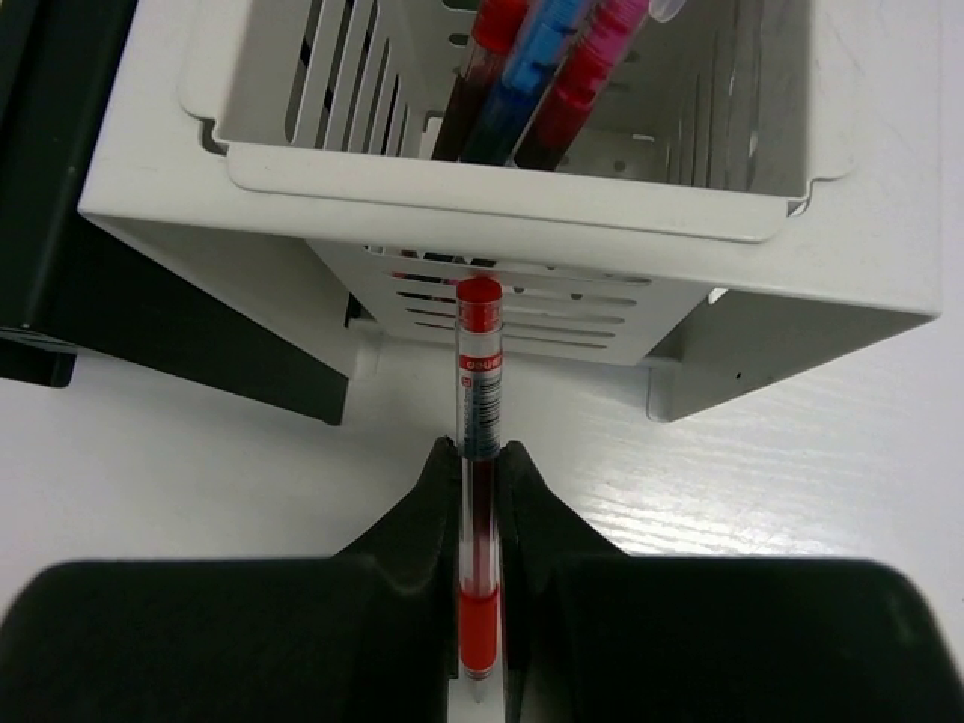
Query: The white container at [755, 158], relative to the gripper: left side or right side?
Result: Confirmed: right.
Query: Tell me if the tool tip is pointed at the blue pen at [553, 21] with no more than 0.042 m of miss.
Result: No.
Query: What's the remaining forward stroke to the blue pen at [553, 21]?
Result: Still 0.020 m.
